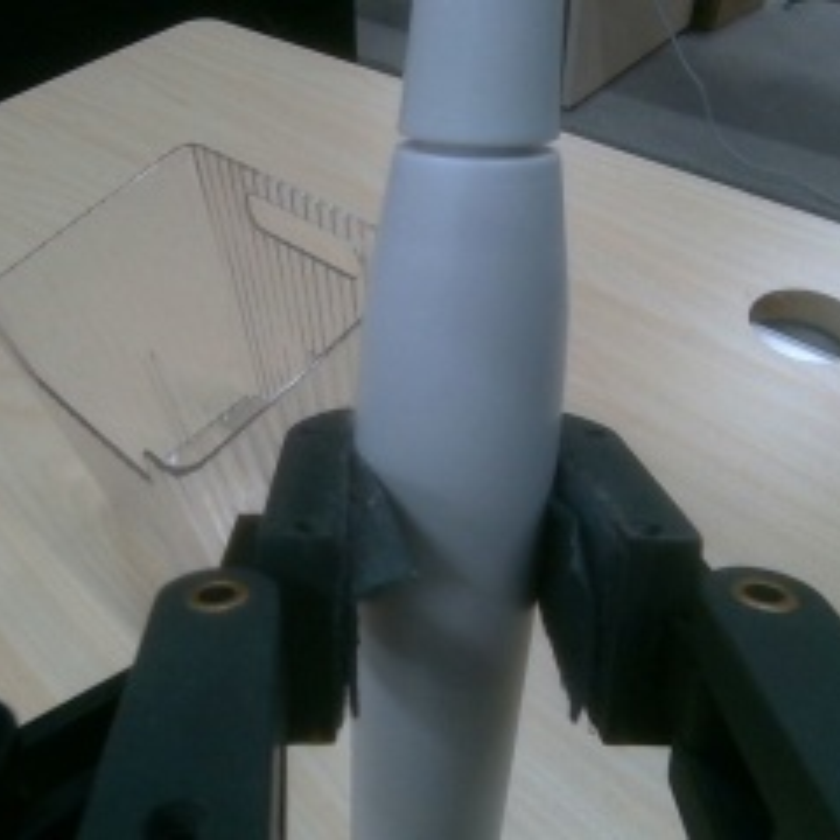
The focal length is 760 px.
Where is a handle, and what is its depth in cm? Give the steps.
Pixel: (463, 460)
Edges: (358, 412), (557, 427)
Apparent size = √((557 - 358)² + (427 - 412)²) = 200 px
Real size ≈ 2.3 cm
Distance from the camera = focal length × real size / apparent size = 760 × 2.3 / 200 = 8.7 cm
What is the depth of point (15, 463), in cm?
32.4
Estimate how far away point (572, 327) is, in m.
0.355
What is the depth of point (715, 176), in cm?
149.1
